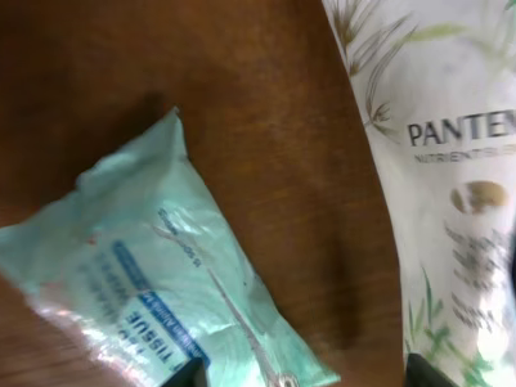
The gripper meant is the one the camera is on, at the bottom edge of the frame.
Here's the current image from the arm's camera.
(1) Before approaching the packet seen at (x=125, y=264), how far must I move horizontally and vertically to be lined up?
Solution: Slide 5.6 cm left and 0.7 cm up.
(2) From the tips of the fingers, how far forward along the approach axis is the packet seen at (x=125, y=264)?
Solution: It's 4.0 cm.
